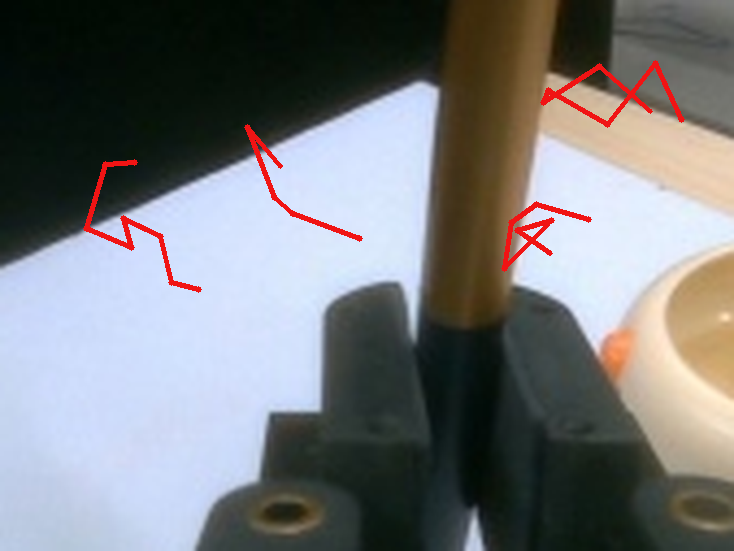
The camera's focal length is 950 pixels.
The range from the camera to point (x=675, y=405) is 24 cm.
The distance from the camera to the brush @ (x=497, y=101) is 8 cm.
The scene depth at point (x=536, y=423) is 8 cm.
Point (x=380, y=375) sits 9 cm from the camera.
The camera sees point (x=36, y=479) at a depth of 37 cm.
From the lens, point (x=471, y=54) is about 8 cm away.
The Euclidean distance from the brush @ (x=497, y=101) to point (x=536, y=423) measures 3 cm.
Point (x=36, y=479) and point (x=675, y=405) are 25 cm apart.
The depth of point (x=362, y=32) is 129 cm.
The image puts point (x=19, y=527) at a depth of 35 cm.
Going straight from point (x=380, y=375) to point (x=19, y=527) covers 31 cm.
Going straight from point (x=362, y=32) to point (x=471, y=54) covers 125 cm.
